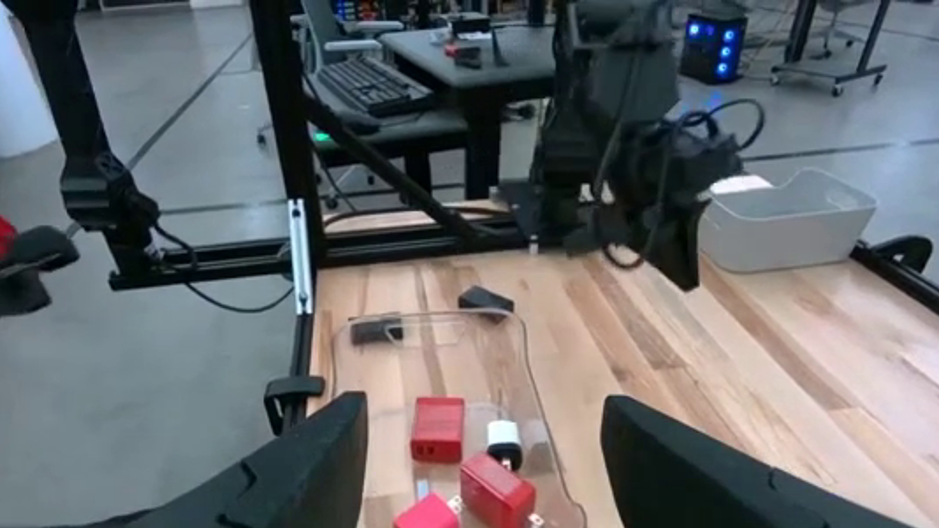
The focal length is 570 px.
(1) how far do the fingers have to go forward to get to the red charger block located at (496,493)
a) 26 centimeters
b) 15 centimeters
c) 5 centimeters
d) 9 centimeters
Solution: a)
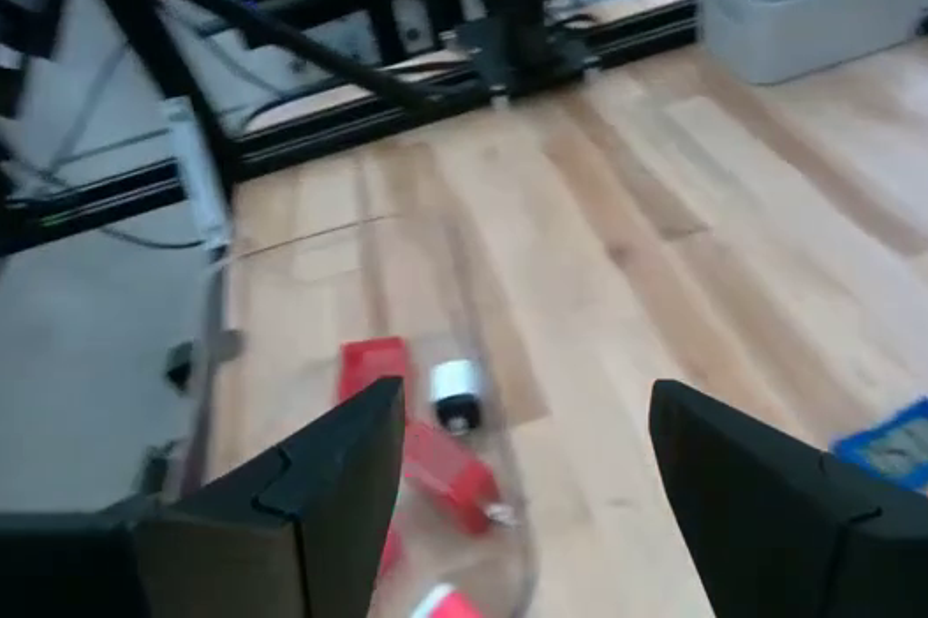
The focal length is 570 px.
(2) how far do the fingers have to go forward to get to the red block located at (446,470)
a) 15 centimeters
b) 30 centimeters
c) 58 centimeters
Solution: a)
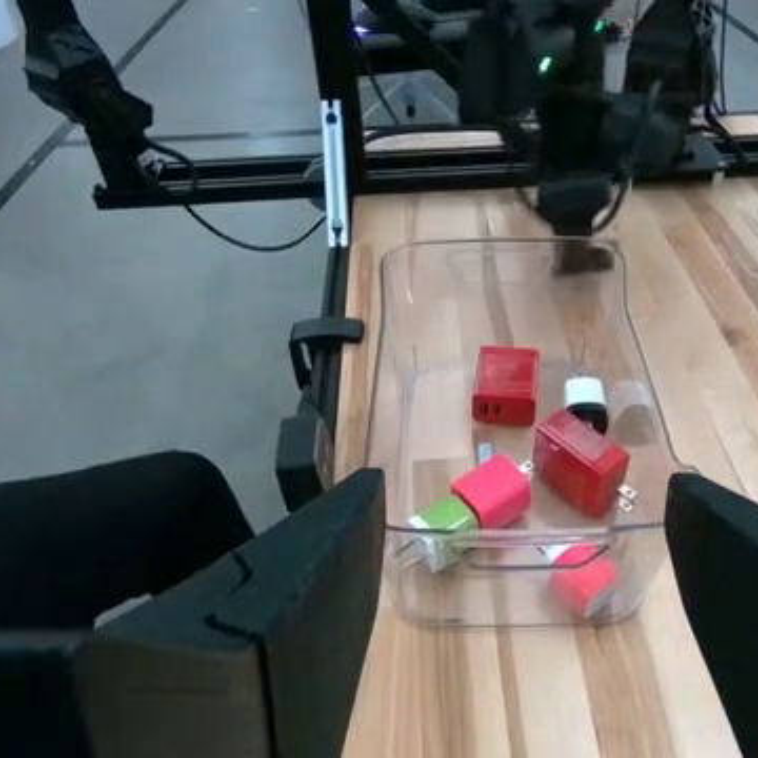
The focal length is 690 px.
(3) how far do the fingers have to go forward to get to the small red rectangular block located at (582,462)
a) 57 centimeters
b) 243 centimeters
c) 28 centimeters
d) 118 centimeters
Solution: c)
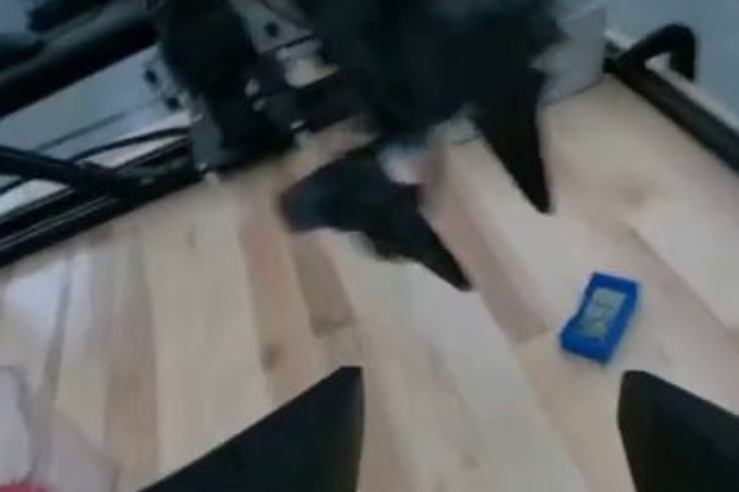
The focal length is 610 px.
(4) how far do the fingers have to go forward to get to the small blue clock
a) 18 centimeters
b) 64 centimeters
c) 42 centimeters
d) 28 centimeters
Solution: d)
